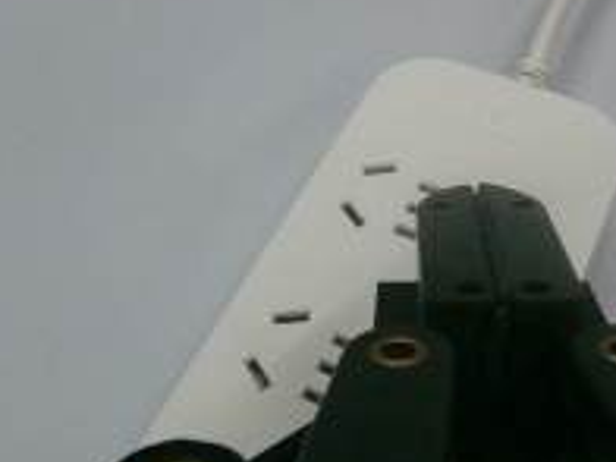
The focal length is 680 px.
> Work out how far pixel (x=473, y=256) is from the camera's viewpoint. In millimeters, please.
Approx. 91 mm.
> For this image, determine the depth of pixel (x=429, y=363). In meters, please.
Approx. 0.073 m.
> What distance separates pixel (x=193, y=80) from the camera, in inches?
Approx. 9.5 in.
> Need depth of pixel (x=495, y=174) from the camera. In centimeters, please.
Approx. 16.3 cm.
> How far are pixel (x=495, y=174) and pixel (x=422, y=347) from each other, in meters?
Approx. 0.097 m.
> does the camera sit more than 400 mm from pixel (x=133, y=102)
No.
